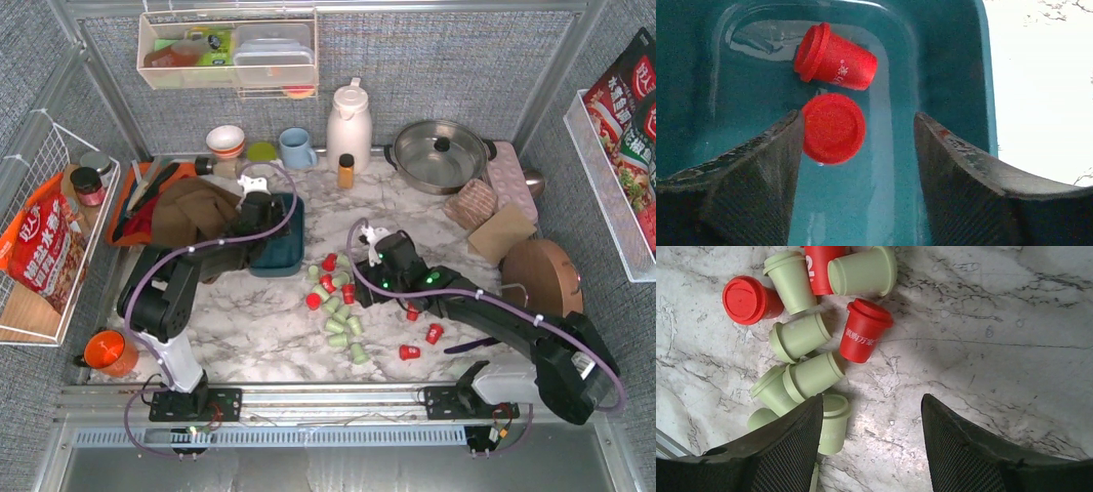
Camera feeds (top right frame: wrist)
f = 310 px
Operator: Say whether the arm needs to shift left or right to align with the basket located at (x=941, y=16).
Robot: right
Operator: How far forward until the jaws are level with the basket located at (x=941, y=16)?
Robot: 68 millimetres
